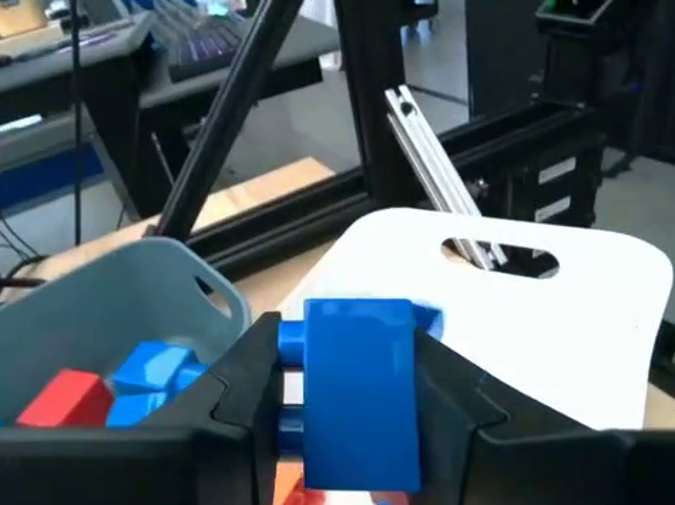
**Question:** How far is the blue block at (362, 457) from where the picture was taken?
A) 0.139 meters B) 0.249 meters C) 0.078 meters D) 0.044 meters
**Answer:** C)

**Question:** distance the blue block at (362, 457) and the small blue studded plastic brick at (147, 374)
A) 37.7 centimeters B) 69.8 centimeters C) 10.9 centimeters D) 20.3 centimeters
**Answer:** D)

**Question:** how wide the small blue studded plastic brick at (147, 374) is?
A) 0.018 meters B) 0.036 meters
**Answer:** B)

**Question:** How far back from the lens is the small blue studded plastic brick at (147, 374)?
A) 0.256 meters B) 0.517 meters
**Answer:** A)

